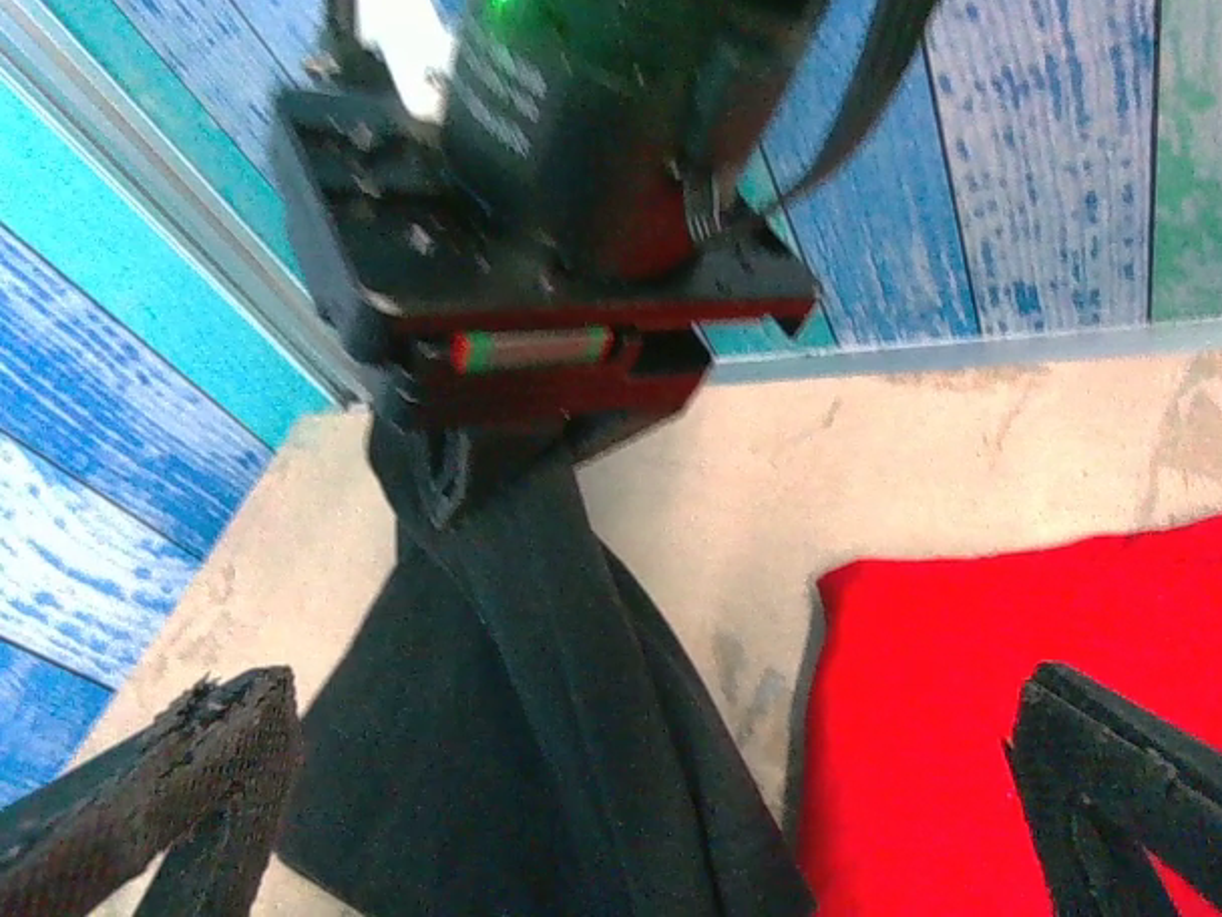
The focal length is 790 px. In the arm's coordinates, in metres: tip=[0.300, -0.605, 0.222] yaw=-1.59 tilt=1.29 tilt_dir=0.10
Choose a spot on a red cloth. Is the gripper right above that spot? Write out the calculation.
Red cloth: at (1172, 616)
Going straight down, the gripper lands: below the image
Error right in the image ≈ 0.105 m
Error up in the image ≈ 0.096 m
Image right, in the arm's axes = (cos(yaw), sin(yaw)) = (cos(-1.59), sin(-1.59)) = (-0.019, -1.000)
Image up, in the arm's axes = (-sin(yaw), cos(yaw)) = (1.000, -0.019)
Move = error right × image right + error up × image up = 0.105 × (-0.019, -1.000) + 0.096 × (1.000, -0.019) = (0.094, -0.107) m
New position = tip + move = (0.300, -0.605) + (0.094, -0.107) = (0.394, -0.712) m
Distance to move = √(0.094² + (-0.107)²) = 0.142 m
Lined up (within 0.02 m)? 0.142 ≥ 0.02, so no
